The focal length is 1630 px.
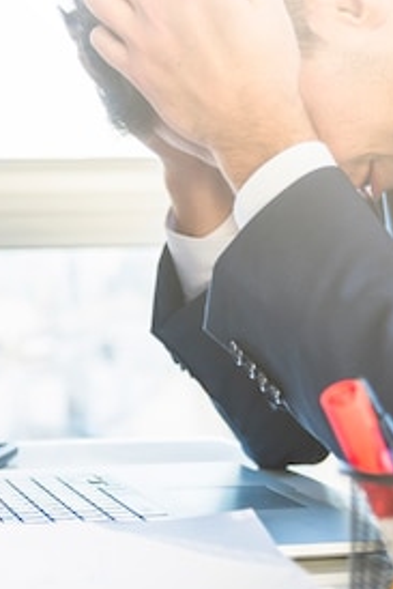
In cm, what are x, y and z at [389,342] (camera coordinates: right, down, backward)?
(13, 3, -107)

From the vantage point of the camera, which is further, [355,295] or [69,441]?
[69,441]

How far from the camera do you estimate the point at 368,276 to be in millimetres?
1077

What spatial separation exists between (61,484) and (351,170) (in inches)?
14.5

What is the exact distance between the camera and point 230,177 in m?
1.21

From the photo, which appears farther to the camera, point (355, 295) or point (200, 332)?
point (200, 332)

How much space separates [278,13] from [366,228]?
0.24 m

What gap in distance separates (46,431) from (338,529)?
112cm

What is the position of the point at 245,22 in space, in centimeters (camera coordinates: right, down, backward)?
(4, -20, -123)

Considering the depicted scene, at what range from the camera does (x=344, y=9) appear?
1363mm

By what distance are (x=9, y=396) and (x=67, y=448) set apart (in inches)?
19.9

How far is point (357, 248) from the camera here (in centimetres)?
108

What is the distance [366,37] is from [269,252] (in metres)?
0.36

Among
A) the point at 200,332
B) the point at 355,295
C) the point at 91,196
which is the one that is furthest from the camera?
the point at 91,196

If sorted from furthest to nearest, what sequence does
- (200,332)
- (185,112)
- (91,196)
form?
(91,196) → (200,332) → (185,112)

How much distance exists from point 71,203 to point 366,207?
1.06m

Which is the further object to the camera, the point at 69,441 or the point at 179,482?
the point at 69,441

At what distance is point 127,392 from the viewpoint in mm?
2192

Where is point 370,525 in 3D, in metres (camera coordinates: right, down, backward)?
(0.07, 0.10, -0.69)

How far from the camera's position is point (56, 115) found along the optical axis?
2087mm

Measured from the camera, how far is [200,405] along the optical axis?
2210 mm

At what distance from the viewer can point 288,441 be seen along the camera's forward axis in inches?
59.4

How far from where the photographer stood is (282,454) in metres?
1.52
